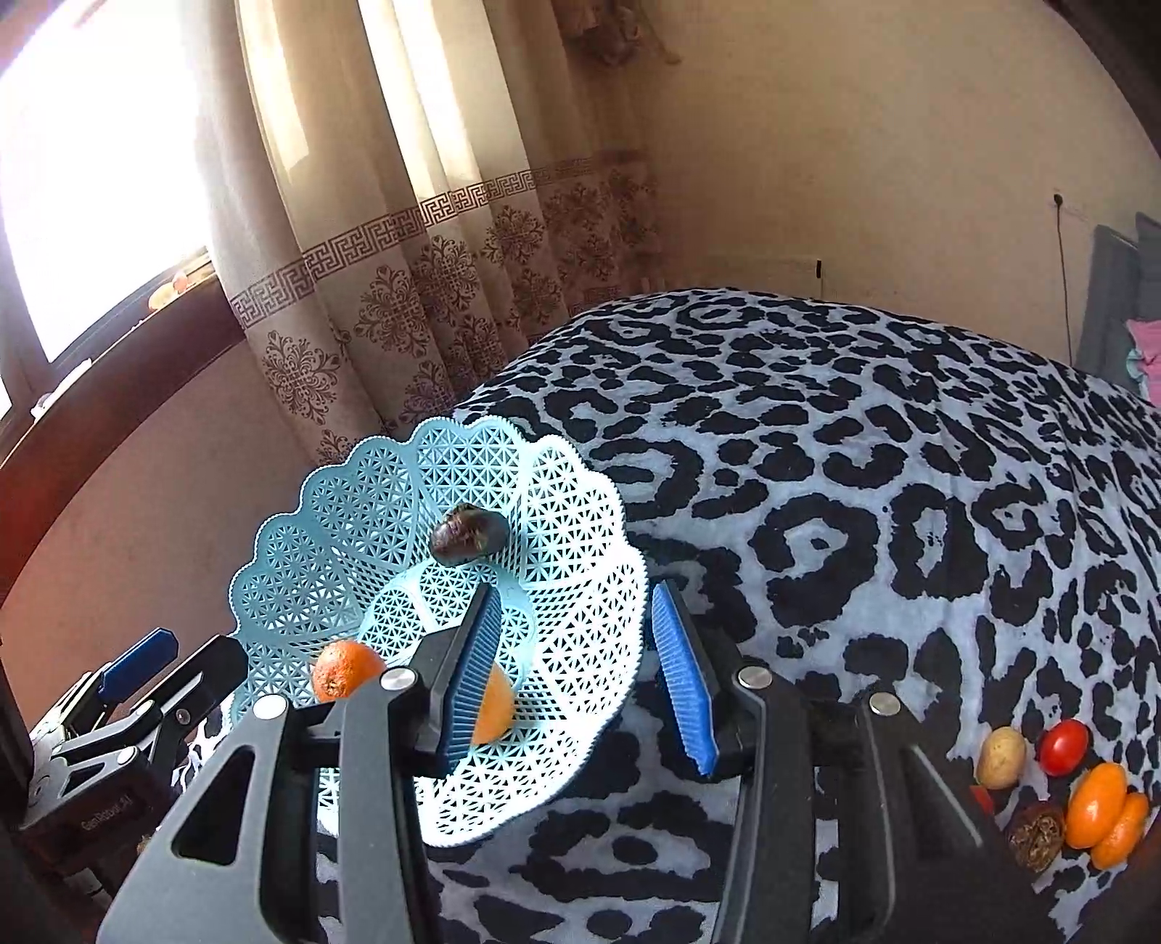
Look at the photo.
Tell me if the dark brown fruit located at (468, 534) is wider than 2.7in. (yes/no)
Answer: No.
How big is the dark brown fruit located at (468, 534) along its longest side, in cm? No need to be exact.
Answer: Around 4cm.
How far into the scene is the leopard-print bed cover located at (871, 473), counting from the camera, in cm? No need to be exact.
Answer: Around 22cm.
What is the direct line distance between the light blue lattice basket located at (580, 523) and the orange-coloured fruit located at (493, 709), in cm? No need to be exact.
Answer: Around 10cm.
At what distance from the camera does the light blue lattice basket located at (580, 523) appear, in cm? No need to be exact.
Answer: Around 21cm.
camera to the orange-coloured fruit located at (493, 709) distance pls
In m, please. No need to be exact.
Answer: Around 0.16m.
